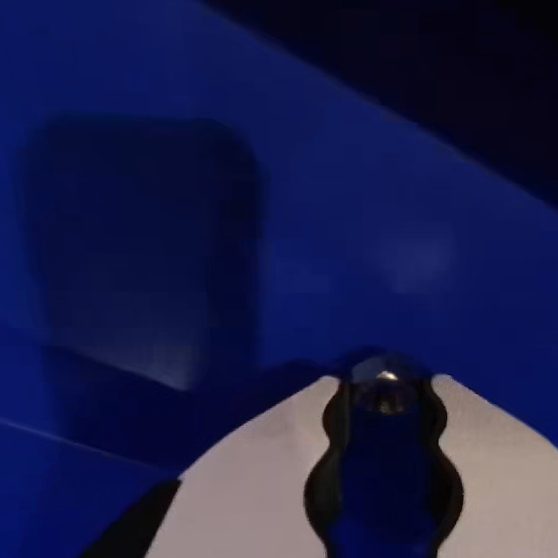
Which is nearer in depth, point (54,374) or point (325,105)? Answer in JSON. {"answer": "point (325,105)"}
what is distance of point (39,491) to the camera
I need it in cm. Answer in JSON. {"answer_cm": 14.2}
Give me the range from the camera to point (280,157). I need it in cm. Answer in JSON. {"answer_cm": 13.4}
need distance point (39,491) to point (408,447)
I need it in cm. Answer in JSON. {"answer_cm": 9.4}
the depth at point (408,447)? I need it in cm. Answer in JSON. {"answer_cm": 15.6}
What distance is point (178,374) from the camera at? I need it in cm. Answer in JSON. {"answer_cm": 15.1}
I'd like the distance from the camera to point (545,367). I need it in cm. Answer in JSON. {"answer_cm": 14.2}
